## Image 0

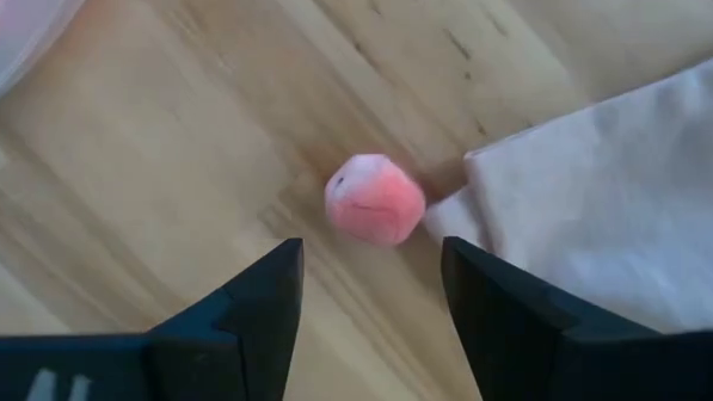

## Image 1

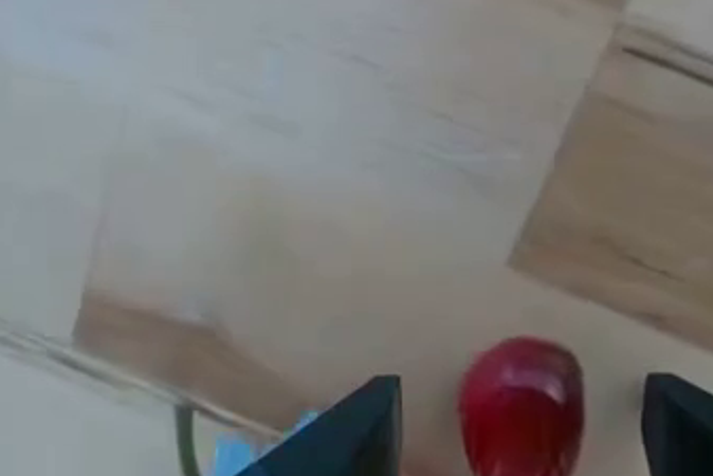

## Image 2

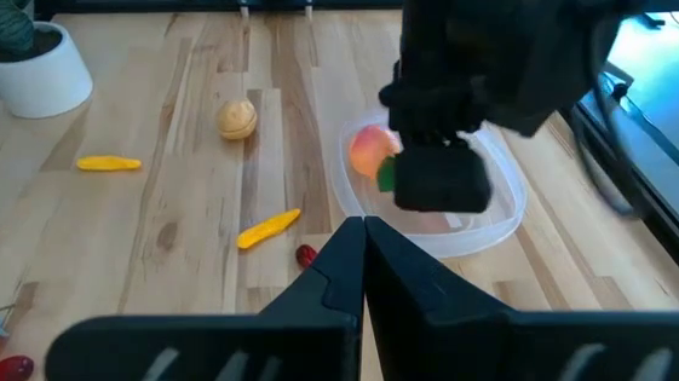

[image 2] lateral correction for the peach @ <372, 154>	right
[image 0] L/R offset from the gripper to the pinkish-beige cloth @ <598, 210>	8.0 centimetres right
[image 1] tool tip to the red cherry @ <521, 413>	1.3 centimetres
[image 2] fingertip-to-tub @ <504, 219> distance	32.4 centimetres
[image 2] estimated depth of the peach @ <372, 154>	40.1 centimetres
